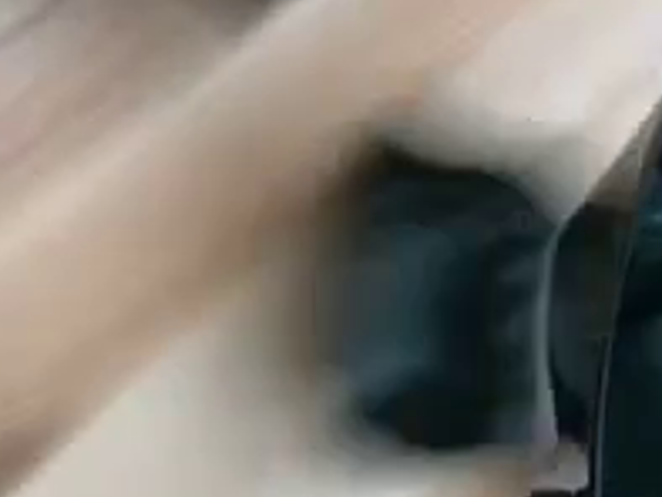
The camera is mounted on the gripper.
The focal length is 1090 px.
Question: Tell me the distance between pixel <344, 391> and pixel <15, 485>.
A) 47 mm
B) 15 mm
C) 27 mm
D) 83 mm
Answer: D

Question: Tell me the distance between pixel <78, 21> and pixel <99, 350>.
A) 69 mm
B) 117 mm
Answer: A

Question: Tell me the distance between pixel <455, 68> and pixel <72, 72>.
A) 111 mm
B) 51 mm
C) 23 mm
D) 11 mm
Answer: A

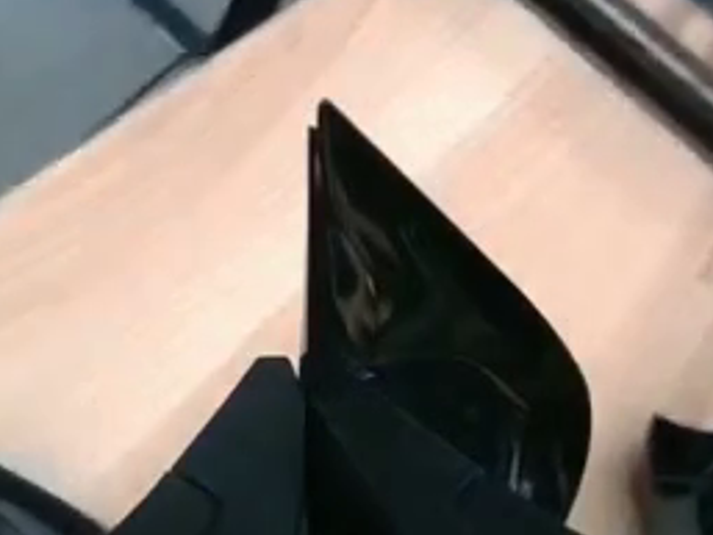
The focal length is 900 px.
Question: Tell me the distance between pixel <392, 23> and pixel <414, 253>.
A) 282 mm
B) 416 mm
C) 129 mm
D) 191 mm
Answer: A

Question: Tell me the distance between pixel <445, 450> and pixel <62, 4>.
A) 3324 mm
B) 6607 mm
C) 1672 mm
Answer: C

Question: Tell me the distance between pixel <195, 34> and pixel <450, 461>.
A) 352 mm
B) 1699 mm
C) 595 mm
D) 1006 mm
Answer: B

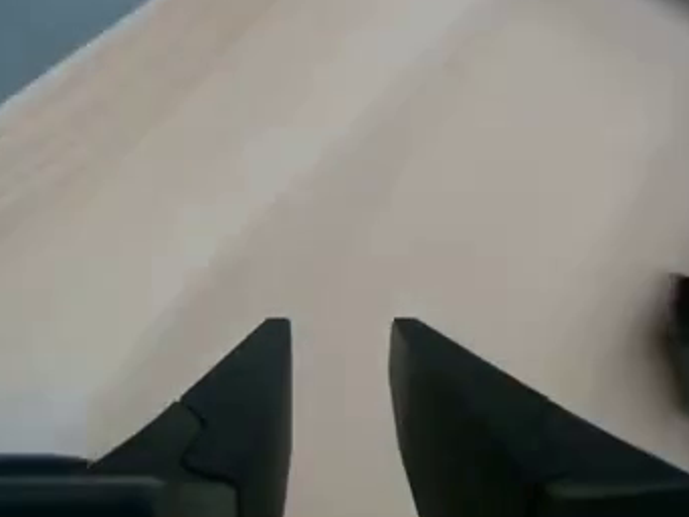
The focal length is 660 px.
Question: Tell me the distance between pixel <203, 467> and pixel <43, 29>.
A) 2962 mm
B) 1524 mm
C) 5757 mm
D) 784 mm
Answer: B

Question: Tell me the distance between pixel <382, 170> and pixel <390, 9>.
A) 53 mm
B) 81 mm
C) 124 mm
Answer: B

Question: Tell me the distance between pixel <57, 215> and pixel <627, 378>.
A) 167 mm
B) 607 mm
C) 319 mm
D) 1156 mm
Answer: C

